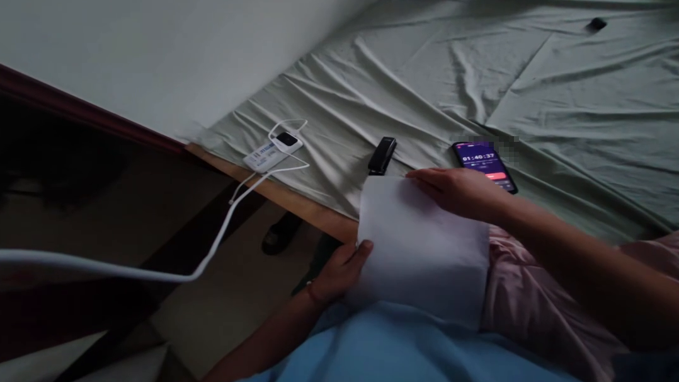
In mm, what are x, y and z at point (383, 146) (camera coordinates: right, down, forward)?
(95, -128, 411)

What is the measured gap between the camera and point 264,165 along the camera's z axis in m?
0.504

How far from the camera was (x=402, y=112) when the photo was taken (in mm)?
475

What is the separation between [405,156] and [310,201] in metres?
0.254

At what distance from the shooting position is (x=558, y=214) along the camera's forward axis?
300 millimetres

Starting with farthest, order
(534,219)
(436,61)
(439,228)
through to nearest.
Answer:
(436,61)
(439,228)
(534,219)

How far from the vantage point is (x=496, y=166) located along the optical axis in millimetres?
360

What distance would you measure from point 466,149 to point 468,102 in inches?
7.08

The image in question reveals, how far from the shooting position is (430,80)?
19.65 inches

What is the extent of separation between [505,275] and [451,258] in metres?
0.090

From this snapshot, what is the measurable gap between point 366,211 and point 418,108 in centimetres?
38.7

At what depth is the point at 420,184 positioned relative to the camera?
0.274m

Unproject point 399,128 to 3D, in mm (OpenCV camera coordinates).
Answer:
(146, -200, 456)

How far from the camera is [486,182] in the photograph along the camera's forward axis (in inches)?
8.69

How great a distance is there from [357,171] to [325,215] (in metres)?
0.146

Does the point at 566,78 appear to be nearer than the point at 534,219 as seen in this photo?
No

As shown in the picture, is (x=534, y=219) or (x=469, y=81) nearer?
(x=534, y=219)

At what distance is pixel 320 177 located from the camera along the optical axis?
0.475m

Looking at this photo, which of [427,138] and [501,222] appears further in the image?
[427,138]

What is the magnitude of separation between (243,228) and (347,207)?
84.1 centimetres

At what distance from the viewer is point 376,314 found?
0.921ft

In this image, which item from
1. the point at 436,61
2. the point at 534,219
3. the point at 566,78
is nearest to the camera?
the point at 534,219

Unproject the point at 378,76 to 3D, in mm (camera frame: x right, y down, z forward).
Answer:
(115, -454, 556)
